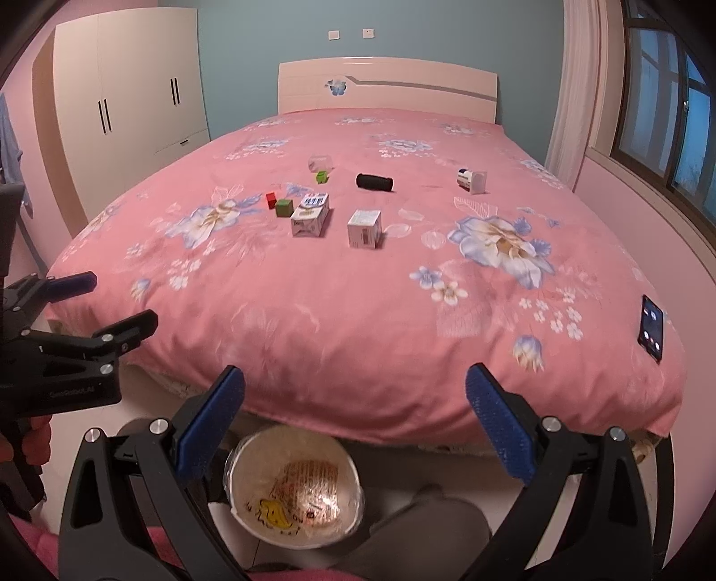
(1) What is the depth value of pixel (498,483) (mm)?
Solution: 558 millimeters
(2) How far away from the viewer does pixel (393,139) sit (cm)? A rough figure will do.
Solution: 105 centimeters
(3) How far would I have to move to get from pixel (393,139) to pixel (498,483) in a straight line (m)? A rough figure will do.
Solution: 1.32 meters
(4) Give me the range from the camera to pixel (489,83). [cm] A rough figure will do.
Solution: 145 centimeters
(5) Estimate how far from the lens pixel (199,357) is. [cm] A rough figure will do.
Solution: 34 centimeters
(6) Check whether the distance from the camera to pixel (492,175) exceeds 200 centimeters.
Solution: no
